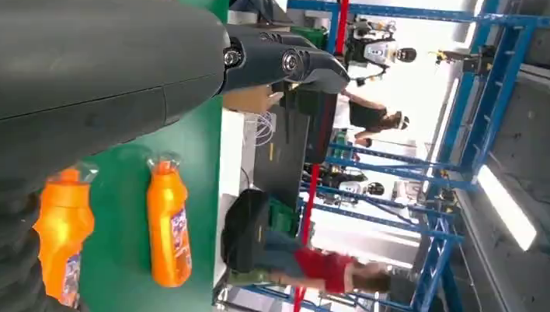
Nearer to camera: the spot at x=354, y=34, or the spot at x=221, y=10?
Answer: Should be the spot at x=221, y=10.
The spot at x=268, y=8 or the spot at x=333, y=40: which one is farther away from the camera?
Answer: The spot at x=333, y=40 is the more distant one.
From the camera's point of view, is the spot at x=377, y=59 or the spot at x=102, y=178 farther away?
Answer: That would be the spot at x=377, y=59.
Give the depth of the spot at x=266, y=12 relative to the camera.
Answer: 901 millimeters or so.
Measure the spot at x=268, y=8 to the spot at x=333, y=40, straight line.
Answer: Just about 1352 millimeters.
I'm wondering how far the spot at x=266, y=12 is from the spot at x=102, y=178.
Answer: Approximately 631 millimeters.
